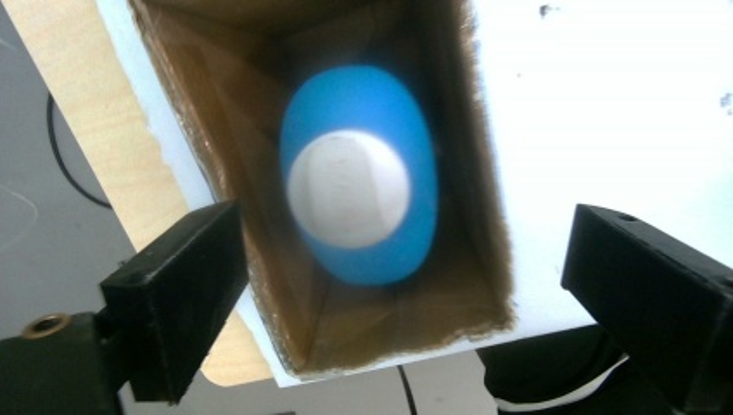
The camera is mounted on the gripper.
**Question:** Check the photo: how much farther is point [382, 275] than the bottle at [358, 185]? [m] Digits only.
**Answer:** 0.04

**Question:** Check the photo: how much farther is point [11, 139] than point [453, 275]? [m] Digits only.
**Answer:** 0.87

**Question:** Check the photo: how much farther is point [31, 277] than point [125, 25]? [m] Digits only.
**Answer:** 0.91

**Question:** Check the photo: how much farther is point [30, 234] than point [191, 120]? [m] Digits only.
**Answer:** 1.02

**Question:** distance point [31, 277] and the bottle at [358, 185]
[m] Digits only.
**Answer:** 1.55

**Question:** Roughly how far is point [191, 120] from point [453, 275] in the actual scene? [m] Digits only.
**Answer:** 0.13

